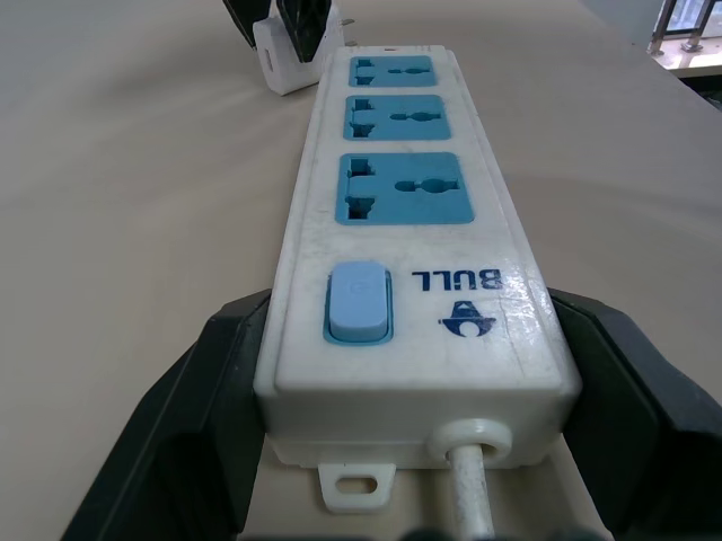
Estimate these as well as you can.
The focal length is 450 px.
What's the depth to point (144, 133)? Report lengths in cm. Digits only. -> 22.1
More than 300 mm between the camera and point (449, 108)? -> no
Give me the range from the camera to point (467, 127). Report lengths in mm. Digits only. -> 141
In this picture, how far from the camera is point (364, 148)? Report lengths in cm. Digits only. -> 13.0
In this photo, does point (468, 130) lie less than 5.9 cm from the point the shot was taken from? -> no
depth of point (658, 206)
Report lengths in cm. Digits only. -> 15.3
